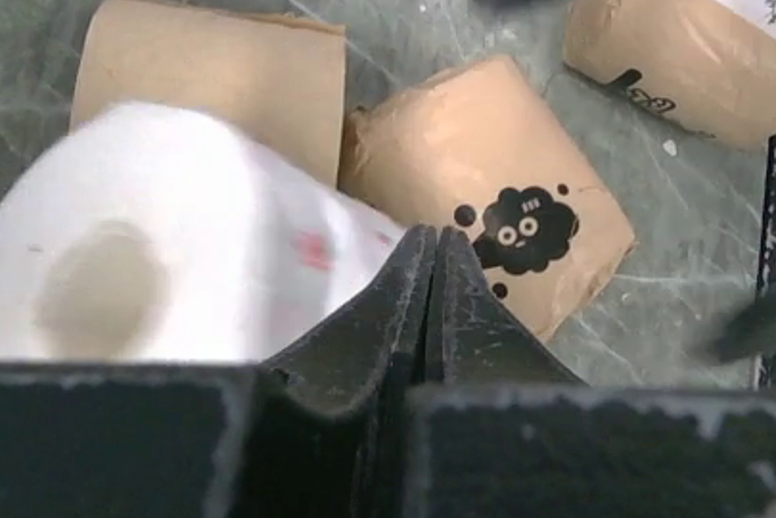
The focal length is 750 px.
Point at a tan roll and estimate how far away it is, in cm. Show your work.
Location: (466, 150)
Edge pixels: (392, 98), (616, 266)
Size in pixels = sqrt((616 - 392)^2 + (266 - 98)^2) = 280 px
Physical size: about 12.8 cm
Depth = focal length * physical size / size in pixels = 750 * 12.8 / 280 = 34.3 cm
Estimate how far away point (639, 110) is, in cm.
48.6
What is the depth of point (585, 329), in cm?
43.7
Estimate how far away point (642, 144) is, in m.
0.480
